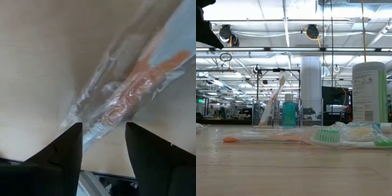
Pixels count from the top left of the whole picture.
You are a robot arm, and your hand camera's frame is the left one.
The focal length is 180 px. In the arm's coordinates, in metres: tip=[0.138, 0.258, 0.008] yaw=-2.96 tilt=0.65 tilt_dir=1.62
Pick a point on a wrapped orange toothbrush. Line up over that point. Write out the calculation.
Wrapped orange toothbrush: at (140, 84)
Where the gripper would land: (104, 118)
Error right in the picture ≈ 0.014 m
Error up in the picture ≈ 0.034 m
Picture right, in the arm's axes = (cos(yaw), sin(yaw)) = (cos(-2.96), sin(-2.96)) = (-0.984, -0.181)
Picture up, in the arm's axes = (-sin(yaw), cos(yaw)) = (0.181, -0.984)
Move = error right × picture right + error up × picture up = 0.014 × (-0.984, -0.181) + 0.034 × (0.181, -0.984) = (-0.008, -0.036) m
Goal = tip + move = (0.138, 0.258) + (-0.008, -0.036) = (0.130, 0.222) m
Length of the move = √((-0.008)² + (-0.036)²) = 0.037 m
Lined up already (within 0.02 m)? 0.037 ≥ 0.02, so no
